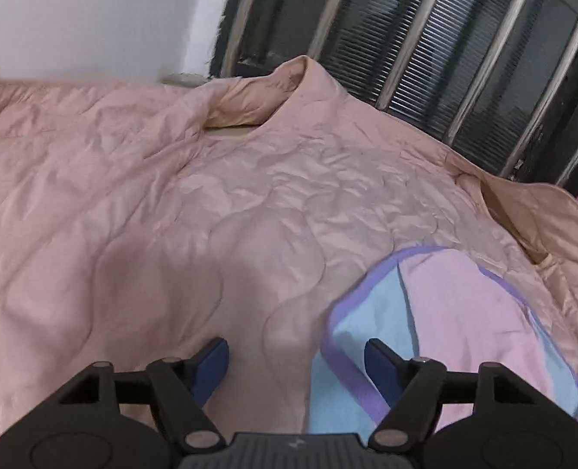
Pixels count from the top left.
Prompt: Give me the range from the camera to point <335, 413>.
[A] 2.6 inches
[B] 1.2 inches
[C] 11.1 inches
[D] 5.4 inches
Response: D

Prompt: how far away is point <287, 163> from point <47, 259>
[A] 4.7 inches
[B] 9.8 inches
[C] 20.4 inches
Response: B

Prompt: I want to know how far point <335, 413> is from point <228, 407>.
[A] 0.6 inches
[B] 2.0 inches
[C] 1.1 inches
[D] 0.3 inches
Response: B

